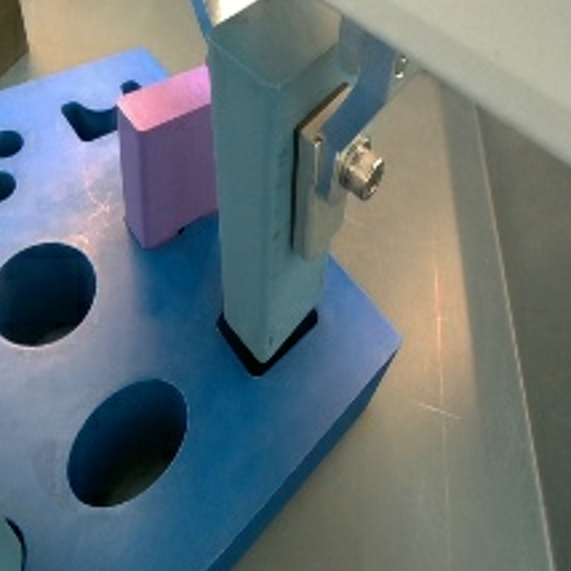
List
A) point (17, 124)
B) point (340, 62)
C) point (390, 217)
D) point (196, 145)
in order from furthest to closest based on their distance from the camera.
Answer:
point (390, 217) → point (17, 124) → point (196, 145) → point (340, 62)

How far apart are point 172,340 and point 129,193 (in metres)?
0.055

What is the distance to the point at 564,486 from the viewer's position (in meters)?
0.226

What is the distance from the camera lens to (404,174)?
358 millimetres

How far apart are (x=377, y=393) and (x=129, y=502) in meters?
0.149

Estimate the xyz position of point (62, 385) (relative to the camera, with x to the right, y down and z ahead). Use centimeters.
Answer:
(-8.6, 2.9, 15.6)

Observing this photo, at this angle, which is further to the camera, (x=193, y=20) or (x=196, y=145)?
(x=193, y=20)

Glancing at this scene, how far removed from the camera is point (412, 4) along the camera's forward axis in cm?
6.6

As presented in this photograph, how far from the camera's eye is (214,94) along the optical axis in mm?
126

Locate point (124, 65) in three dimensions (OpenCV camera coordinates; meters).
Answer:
(-0.108, -0.110, 0.269)

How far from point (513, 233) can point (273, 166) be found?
27.0cm

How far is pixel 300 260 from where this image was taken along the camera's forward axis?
0.169 metres

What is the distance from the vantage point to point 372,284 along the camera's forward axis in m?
0.287

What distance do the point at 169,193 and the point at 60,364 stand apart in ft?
0.235

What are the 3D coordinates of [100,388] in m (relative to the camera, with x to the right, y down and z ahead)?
(-0.072, 0.030, 0.158)

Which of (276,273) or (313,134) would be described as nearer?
(313,134)

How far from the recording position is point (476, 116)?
43.4 centimetres

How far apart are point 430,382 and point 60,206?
0.220 m

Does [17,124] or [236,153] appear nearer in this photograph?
[236,153]

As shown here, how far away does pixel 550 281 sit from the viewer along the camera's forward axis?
0.922 feet

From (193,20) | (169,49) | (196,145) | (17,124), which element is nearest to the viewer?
(196,145)

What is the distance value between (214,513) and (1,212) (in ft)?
0.483

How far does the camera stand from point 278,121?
0.117 meters
